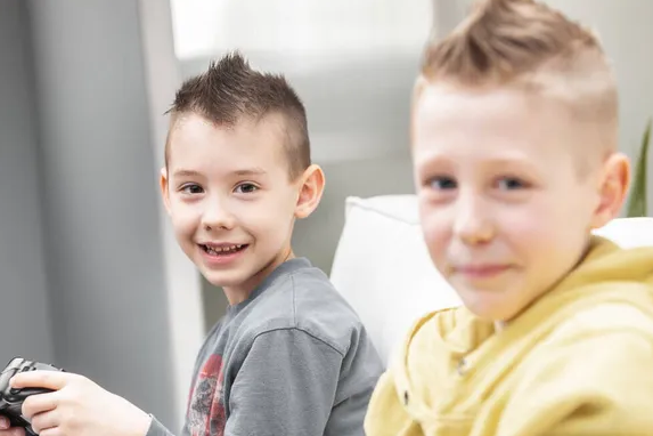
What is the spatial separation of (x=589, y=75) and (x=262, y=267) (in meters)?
0.66

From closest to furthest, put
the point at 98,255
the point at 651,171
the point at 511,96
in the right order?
the point at 511,96
the point at 651,171
the point at 98,255

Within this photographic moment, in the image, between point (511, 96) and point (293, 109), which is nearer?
point (511, 96)

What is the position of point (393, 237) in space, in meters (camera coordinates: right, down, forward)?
(0.10, 0.03, 1.30)

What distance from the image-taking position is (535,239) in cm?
58

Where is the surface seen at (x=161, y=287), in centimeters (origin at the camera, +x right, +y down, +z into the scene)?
(-37, 15, 202)

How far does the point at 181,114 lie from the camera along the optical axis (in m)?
1.15

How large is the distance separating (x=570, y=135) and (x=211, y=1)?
1.48 metres

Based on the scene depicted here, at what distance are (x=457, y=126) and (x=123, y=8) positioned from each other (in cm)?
154

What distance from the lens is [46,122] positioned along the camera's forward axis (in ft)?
7.16

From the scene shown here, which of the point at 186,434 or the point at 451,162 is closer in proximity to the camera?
the point at 451,162

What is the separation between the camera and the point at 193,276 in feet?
6.57

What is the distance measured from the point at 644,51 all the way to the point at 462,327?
1.24 meters

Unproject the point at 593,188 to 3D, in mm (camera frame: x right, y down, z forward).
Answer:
(173, -19, 589)

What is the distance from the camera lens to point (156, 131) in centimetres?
196

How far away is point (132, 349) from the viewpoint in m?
2.14

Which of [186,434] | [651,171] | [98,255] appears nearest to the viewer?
[186,434]

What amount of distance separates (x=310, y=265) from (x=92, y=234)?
3.59 ft

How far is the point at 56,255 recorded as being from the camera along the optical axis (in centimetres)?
224

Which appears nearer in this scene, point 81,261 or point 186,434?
point 186,434

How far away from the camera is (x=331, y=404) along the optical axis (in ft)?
3.43

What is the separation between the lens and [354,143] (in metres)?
1.92

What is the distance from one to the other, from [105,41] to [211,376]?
1127 mm
